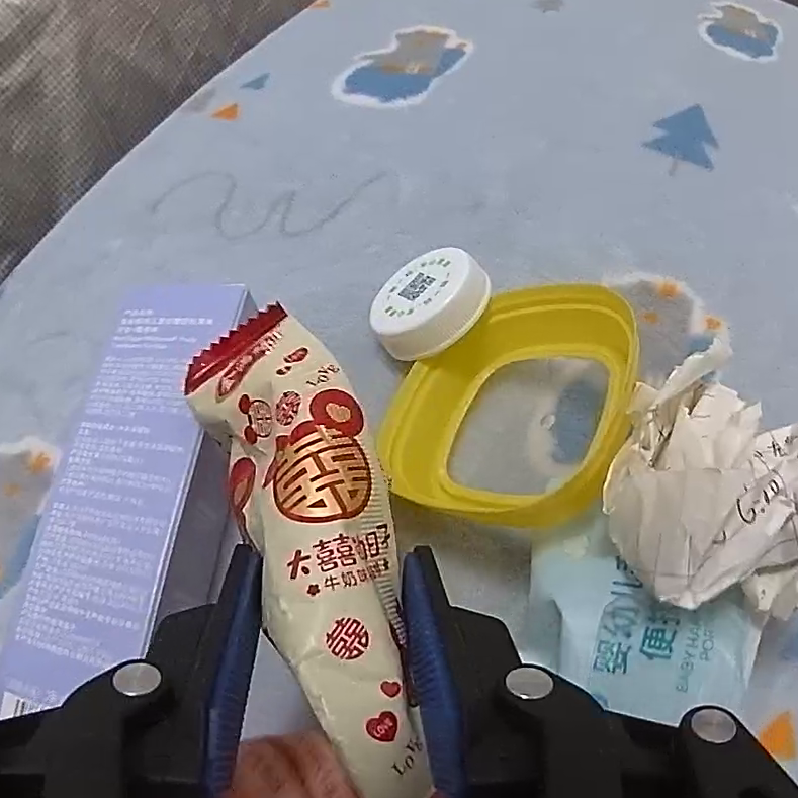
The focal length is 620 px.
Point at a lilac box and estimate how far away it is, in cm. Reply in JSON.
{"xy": [130, 460], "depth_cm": 16.3}
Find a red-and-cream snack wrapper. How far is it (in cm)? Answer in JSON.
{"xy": [323, 480], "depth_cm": 11.5}
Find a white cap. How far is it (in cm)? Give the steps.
Pixel: (429, 298)
Edge pixels: (384, 348), (474, 259)
Apparent size = sqrt((474 - 384)^2 + (348 - 259)^2) = 127 px
Real size: about 3.8 cm
Distance from the camera = focal length * real size / apparent size = 620 * 3.8 / 127 = 18.6 cm
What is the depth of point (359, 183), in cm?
24.6
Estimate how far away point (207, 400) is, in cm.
14.4
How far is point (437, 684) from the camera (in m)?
0.08
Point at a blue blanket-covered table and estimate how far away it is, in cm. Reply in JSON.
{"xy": [535, 137], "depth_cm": 24.4}
